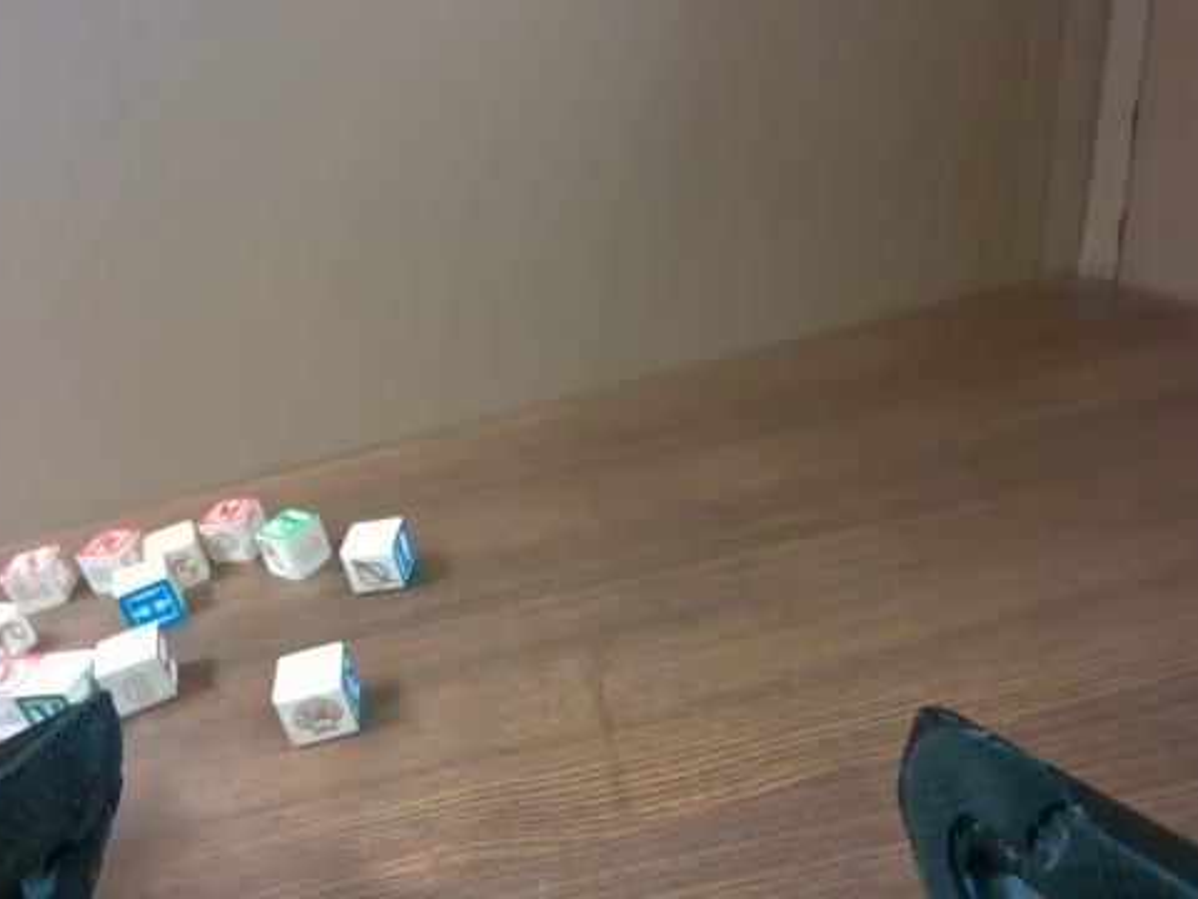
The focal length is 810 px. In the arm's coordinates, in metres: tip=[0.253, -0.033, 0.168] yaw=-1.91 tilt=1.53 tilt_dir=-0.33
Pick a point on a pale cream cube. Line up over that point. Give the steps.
Pale cream cube: pixel (138, 675)
Going straight down, the gripper lands: below the image
Gap right in the image ≈ -0.224 m
Gap up in the image ≈ 0.234 m
Image right, in the arm's axes = (cos(yaw), sin(yaw)) = (cos(-1.91), sin(-1.91)) = (-0.333, -0.943)
Image up, in the arm's axes = (-sin(yaw), cos(yaw)) = (0.943, -0.333)
Move = gap right × image right + gap up × image up = -0.224 × (-0.333, -0.943) + 0.234 × (0.943, -0.333) = (0.295, 0.133) m
Goal = tip + move = (0.253, -0.033) + (0.295, 0.133) = (0.548, 0.100) m
Distance to move = √(0.295² + 0.133²) = 0.324 m
Lined up already (within 0.02 m)? 0.324 ≥ 0.02, so no
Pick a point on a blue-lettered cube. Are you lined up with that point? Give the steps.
Blue-lettered cube: pixel (378, 548)
Going straight down, the gripper lands: below the image
Gap right in the image ≈ -0.110 m
Gap up in the image ≈ 0.303 m
Image right, in the arm's axes = (cos(yaw), sin(yaw)) = (cos(-1.91), sin(-1.91)) = (-0.333, -0.943)
Image up, in the arm's axes = (-sin(yaw), cos(yaw)) = (0.943, -0.333)
Move = gap right × image right + gap up × image up = -0.110 × (-0.333, -0.943) + 0.303 × (0.943, -0.333) = (0.322, 0.003) m
Goal = tip + move = (0.253, -0.033) + (0.322, 0.003) = (0.575, -0.030) m
Distance to move = √(0.322² + 0.003²) = 0.322 m
Lined up (within 0.02 m)? 0.322 ≥ 0.02, so no
